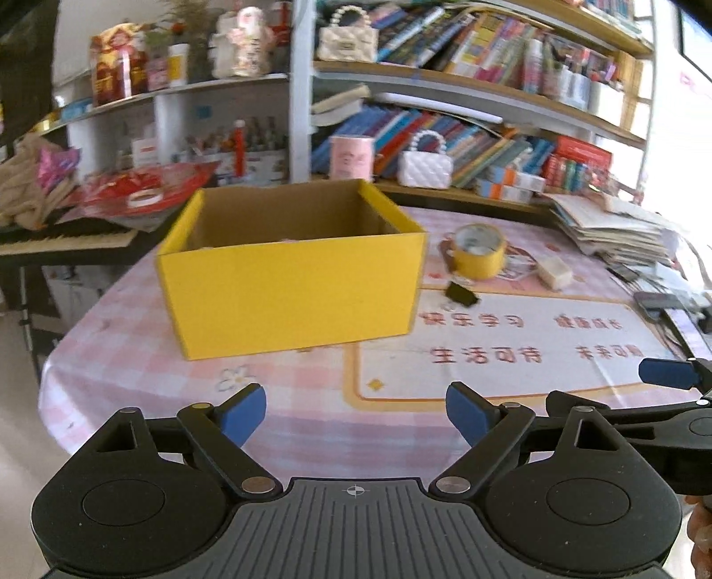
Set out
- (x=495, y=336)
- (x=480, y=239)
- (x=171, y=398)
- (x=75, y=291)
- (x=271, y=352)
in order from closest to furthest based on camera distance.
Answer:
(x=171, y=398)
(x=271, y=352)
(x=495, y=336)
(x=480, y=239)
(x=75, y=291)

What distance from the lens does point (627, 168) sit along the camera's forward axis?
0.78m

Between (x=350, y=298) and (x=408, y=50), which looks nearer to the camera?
(x=350, y=298)

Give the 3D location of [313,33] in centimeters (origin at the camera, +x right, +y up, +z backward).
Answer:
(-9.5, 60.0, -53.9)

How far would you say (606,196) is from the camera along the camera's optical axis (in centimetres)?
56.0

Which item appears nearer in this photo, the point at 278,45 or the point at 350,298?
the point at 350,298

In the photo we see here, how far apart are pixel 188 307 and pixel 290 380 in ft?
0.37

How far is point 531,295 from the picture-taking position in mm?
448

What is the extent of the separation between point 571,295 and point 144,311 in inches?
24.52

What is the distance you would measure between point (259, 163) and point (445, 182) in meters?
0.50

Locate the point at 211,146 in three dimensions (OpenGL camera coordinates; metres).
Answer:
(-0.440, 0.486, -0.851)

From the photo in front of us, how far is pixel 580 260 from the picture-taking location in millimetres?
585

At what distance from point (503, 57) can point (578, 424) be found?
0.88 meters

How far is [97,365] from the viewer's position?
0.28 metres

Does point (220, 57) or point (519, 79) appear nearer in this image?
point (220, 57)

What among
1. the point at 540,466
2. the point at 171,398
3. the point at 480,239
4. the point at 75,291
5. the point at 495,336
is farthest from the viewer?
the point at 75,291

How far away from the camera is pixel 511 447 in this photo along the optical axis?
0.07m

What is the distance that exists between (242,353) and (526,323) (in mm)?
340

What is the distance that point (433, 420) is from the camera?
266mm

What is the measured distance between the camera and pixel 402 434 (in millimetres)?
254

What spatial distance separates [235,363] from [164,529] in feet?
0.90

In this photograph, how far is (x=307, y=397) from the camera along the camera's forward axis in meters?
0.28

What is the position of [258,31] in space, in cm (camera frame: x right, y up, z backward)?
(-22.0, 61.4, -52.5)
